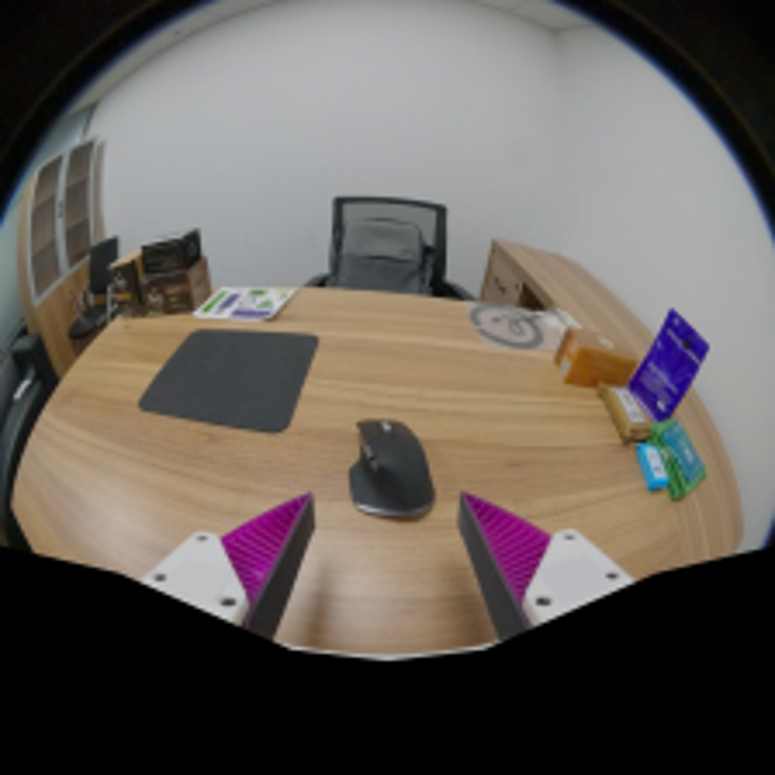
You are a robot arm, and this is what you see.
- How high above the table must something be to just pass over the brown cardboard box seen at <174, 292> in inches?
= 3.5
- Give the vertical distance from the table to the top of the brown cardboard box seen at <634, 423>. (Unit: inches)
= 1.4
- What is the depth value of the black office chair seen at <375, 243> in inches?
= 36.2
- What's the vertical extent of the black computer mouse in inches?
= 1.7
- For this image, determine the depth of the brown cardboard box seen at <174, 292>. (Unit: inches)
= 19.3
